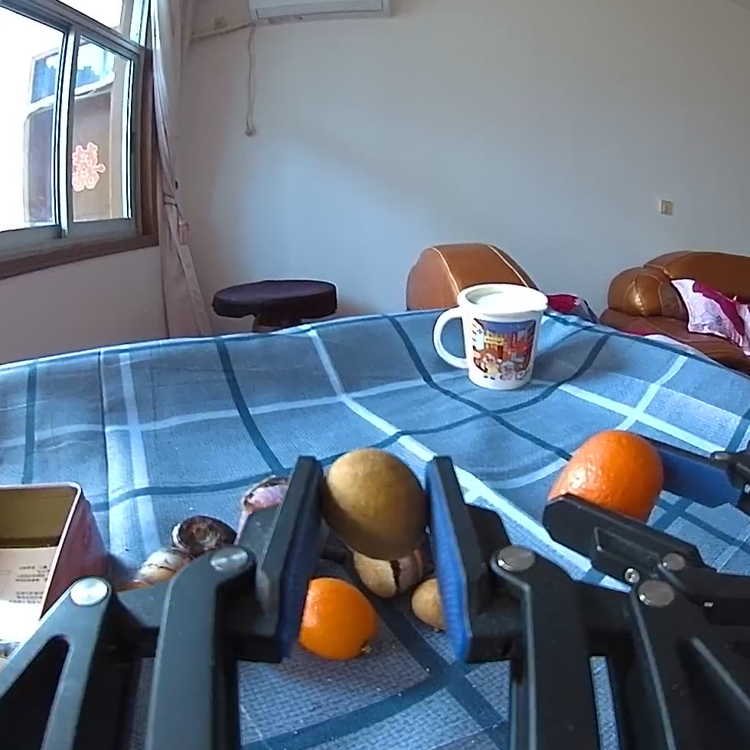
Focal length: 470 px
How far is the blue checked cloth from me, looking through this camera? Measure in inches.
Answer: Roughly 14.8 inches
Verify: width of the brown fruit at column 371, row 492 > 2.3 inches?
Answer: No
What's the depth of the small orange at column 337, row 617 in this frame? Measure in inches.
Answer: Roughly 6.8 inches
